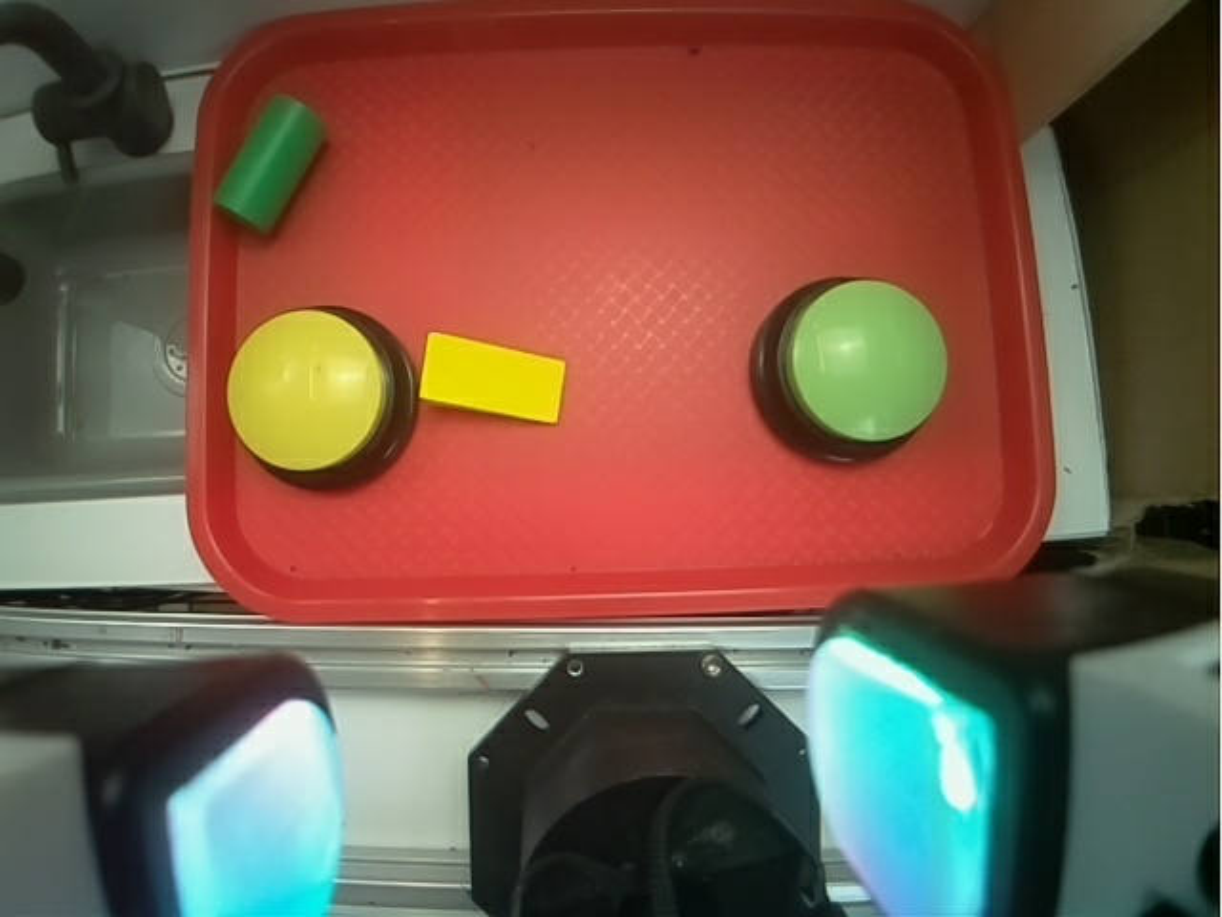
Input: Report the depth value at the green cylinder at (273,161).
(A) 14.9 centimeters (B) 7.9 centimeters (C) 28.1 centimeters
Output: C
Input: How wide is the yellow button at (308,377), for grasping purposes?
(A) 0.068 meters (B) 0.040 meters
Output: A
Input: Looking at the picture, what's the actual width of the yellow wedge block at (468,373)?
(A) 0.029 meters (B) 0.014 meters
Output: A
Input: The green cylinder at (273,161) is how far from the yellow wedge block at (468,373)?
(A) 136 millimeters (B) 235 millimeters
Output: A
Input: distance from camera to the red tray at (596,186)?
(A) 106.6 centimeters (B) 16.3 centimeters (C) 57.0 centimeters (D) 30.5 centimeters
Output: D
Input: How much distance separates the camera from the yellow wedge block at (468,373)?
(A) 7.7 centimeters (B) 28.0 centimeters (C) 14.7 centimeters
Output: B
